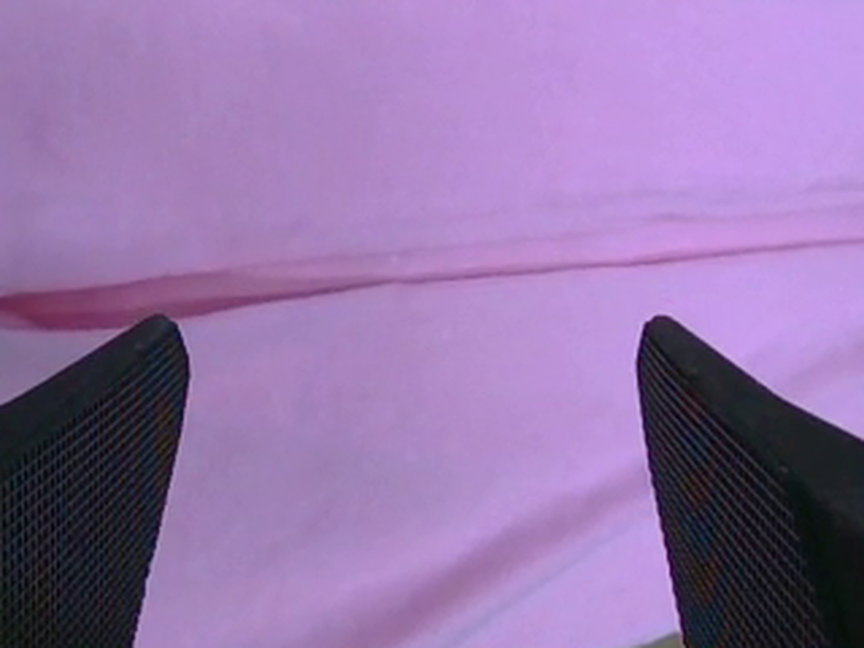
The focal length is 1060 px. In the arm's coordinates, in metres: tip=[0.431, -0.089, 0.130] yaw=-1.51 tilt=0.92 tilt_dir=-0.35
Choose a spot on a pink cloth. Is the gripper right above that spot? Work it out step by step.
Pink cloth: pixel (417, 103)
Going straight down, the gripper lands at: (204, 261)
Offset right in the picture ≈ 0.054 m
Offset up in the picture ≈ 0.037 m
Picture right, in the arm's axes = (cos(yaw), sin(yaw)) = (cos(-1.51), sin(-1.51)) = (0.061, -0.998)
Picture up, in the arm's axes = (-sin(yaw), cos(yaw)) = (0.998, 0.061)
Move = offset right × picture right + offset up × picture up = 0.054 × (0.061, -0.998) + 0.037 × (0.998, 0.061) = (0.040, -0.052) m
Target = tip + move = (0.431, -0.089) + (0.040, -0.052) = (0.471, -0.141) m
Distance to move = √(0.040² + (-0.052)²) = 0.066 m
Lined up (within 0.02 m)? 0.066 ≥ 0.02, so no
